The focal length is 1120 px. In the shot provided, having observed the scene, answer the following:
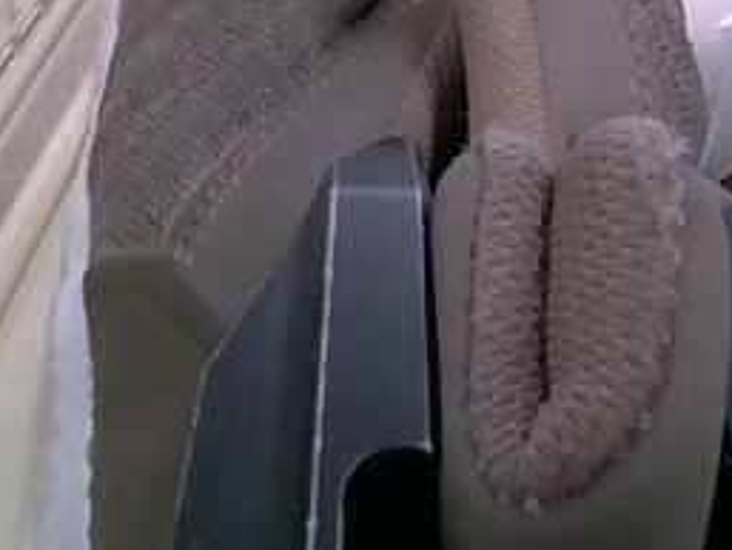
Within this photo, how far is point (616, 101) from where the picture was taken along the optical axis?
0.085 m

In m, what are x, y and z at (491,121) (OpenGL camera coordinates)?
(0.009, 0.011, -0.081)

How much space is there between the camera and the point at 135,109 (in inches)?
5.17

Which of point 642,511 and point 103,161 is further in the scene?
point 103,161

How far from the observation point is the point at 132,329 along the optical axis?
0.114 metres

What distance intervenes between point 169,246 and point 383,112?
0.025 m

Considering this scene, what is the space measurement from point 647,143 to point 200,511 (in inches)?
1.41

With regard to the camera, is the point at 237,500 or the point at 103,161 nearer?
the point at 237,500

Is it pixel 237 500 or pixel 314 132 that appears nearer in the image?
pixel 237 500

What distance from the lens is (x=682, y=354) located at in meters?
0.063

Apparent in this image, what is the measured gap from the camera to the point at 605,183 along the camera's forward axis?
68mm

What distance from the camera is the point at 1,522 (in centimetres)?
18.4

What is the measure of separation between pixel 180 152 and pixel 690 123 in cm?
5.3

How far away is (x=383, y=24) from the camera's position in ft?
0.384

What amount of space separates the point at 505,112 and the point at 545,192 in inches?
0.48

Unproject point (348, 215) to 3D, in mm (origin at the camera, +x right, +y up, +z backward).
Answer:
(-1, 4, -74)

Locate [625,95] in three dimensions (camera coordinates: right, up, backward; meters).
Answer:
(0.020, 0.014, -0.087)

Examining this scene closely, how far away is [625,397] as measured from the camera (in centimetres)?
6.1

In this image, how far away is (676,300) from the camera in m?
0.064
